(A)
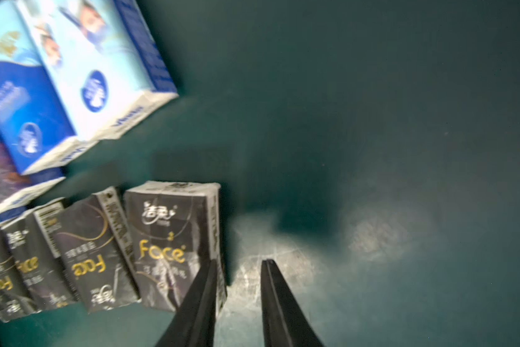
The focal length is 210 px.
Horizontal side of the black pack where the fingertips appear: right
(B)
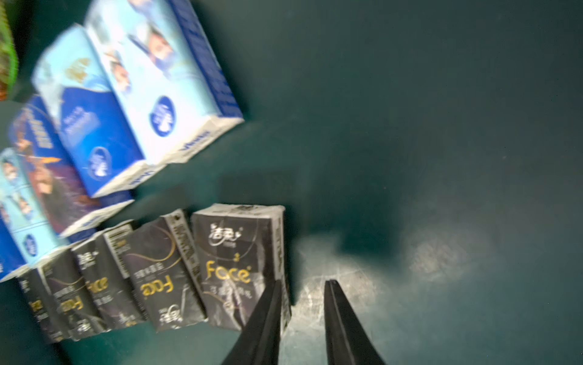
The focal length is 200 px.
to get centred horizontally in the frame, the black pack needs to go right.
